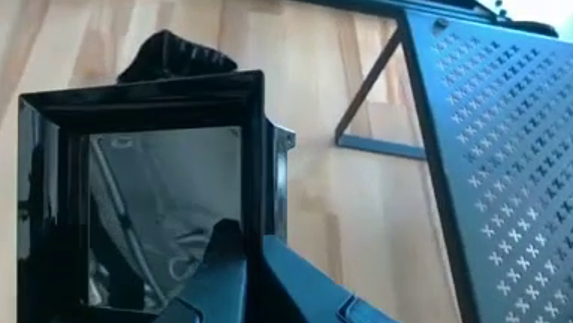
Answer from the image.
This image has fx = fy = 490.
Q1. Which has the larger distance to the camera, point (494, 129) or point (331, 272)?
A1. point (331, 272)

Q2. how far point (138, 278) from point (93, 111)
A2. 4.7 cm

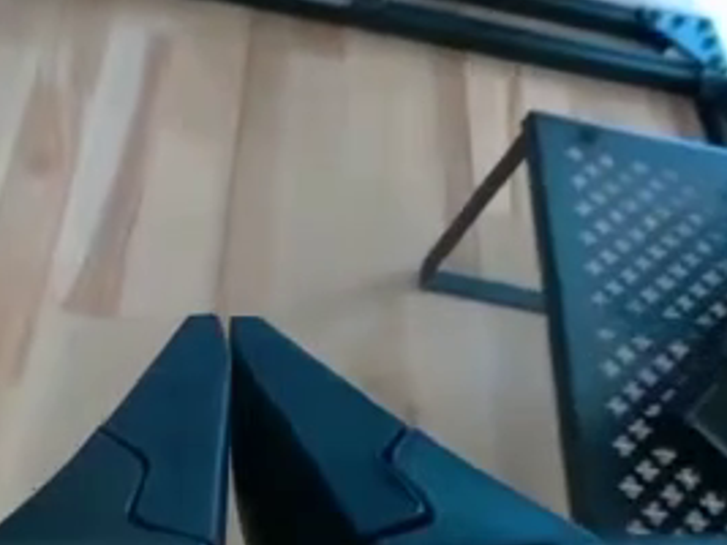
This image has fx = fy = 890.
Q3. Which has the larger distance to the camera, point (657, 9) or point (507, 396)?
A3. point (657, 9)

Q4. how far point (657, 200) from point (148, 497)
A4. 41.5 cm

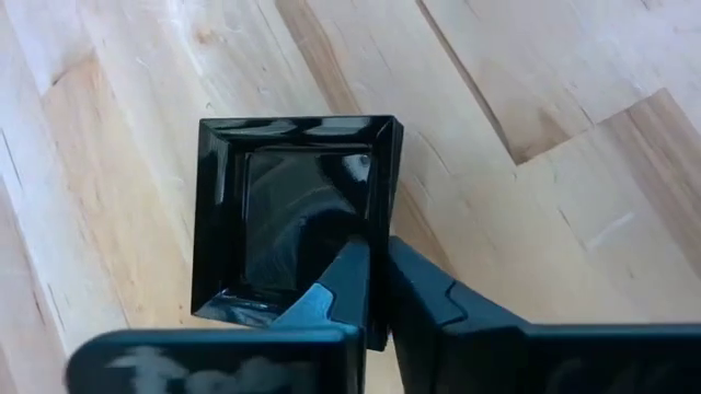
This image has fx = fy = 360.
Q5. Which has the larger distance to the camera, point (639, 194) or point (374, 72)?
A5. point (374, 72)

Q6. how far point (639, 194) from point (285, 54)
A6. 12.2 cm

